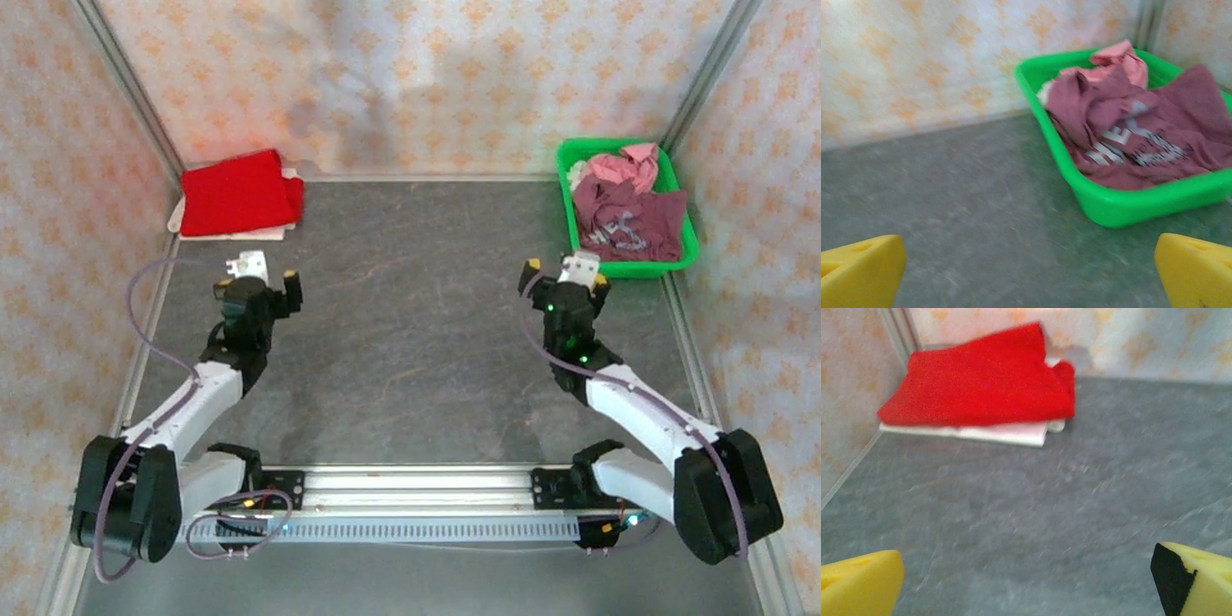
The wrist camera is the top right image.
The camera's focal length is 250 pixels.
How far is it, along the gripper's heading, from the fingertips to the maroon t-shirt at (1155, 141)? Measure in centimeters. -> about 23.3 cm
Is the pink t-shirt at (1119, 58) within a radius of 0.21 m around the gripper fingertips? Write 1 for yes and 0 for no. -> 0
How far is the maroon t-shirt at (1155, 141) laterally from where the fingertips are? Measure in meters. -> 0.165 m right
